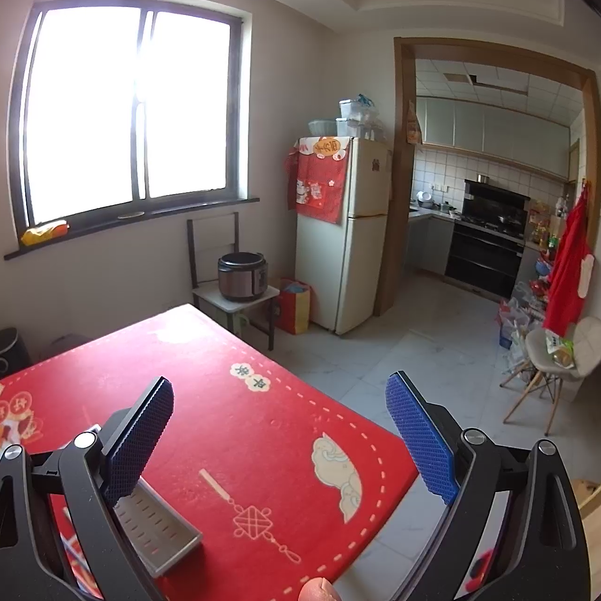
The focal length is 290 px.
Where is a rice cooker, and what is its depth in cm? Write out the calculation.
Pixel: (243, 272)
Edges: (218, 276), (266, 276)
Size in pixels = 266 - 218 = 48 px
Actual size ~ 25.8 cm
Depth = focal length * actual size / size in pixels = 290 * 25.8 / 48 = 155.9 cm
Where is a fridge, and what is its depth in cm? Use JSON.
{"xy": [337, 260], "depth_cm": 183.2}
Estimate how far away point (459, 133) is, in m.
2.442
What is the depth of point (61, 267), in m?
1.109
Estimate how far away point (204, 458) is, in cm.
42.5
